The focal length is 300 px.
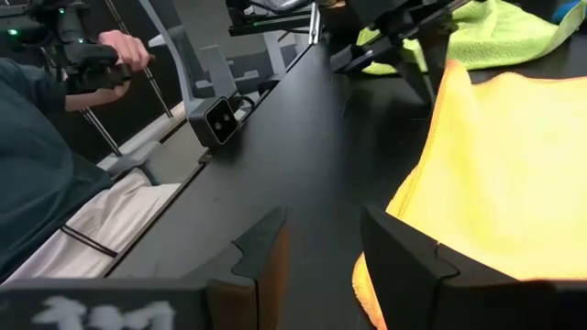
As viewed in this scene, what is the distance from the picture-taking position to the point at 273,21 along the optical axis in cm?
69.1

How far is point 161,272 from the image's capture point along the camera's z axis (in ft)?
0.770

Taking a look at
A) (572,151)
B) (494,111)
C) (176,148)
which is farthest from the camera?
(176,148)

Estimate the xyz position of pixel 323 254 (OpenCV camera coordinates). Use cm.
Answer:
(2.0, 6.3, 21.3)

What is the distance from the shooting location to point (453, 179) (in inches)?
8.91

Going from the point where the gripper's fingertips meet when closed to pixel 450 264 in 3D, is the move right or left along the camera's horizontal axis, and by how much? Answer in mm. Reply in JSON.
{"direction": "right", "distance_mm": 23}

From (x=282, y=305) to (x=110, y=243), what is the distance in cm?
61.2

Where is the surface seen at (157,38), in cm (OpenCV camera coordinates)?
(-60.0, -55.6, 128.8)

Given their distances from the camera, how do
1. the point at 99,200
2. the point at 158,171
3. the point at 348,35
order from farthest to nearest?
the point at 158,171
the point at 99,200
the point at 348,35

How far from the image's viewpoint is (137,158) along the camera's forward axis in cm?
85.3

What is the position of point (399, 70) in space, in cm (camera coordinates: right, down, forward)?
(11.3, -10.4, 32.2)

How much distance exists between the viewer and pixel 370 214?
0.315 ft

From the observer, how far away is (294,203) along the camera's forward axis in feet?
0.845

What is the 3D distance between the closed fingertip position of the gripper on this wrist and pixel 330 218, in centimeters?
12.9

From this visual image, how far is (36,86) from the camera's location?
73.8 centimetres

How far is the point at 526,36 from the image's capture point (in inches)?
13.78

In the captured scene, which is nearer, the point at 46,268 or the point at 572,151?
the point at 572,151

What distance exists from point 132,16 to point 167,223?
243.7 centimetres

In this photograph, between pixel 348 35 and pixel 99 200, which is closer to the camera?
pixel 348 35

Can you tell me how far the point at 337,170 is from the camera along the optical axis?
27.6 cm

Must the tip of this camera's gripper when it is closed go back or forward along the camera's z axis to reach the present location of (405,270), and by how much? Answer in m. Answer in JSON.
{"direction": "back", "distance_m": 0.038}

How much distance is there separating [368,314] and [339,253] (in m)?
0.046

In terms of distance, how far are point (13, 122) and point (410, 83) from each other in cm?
80.9

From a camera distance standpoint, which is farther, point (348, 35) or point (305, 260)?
point (348, 35)

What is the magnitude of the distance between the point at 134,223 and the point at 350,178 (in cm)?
60.0

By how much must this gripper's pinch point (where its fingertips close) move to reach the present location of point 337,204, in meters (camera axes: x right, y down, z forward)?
(0.025, 0.013, 0.135)

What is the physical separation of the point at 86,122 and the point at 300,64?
2148 mm
